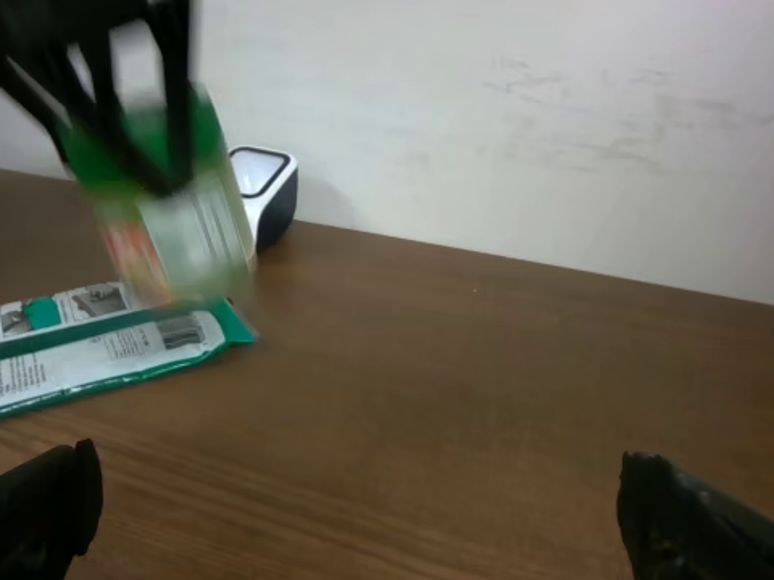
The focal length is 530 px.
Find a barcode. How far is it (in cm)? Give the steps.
Location: (181, 329)
Opposite edges: (161, 335), (201, 328)
Size in the image = √((201 − 161)² + (335 − 328)²) = 41 px
True size ≈ 2.9 cm
Distance = focal length × true size ÷ size in the image = 530 × 2.9 ÷ 41 = 37.5 cm
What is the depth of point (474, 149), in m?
0.572
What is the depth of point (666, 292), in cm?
56.3
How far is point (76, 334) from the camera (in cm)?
38.8
